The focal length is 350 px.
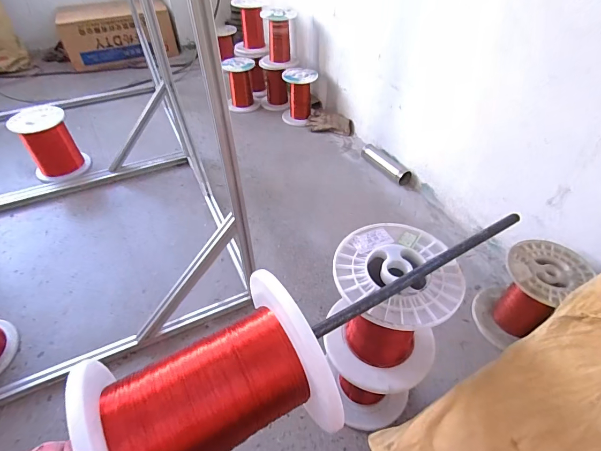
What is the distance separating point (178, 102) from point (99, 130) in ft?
2.10

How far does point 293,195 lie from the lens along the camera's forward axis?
140.4 centimetres

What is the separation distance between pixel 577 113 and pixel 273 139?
1188 mm

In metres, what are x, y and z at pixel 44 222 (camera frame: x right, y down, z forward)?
(-0.928, -0.011, 1.270)

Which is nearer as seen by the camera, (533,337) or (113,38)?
(533,337)

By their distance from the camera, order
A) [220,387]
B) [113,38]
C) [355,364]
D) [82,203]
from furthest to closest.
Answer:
[113,38] → [82,203] → [355,364] → [220,387]

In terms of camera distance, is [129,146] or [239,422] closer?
[239,422]

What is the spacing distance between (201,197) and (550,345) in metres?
1.19

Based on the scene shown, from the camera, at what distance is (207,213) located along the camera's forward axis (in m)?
1.31

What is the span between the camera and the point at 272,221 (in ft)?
4.19

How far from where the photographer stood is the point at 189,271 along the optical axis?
2.770ft

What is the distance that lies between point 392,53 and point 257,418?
1.29 metres

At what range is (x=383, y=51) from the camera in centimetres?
132.0

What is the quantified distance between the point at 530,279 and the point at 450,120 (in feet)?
1.88

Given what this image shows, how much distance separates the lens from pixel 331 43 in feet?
5.19

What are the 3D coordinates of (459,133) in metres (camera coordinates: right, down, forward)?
(0.508, -0.293, 1.119)

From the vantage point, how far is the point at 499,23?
0.91 m

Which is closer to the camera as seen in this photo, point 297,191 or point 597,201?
point 597,201

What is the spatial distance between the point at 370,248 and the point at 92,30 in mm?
2397

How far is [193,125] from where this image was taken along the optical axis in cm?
127.1

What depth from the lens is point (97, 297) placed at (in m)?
1.06

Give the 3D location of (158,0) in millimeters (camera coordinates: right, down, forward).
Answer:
(-463, -736, 1147)

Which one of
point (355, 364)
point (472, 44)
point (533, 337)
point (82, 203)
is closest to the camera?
point (533, 337)
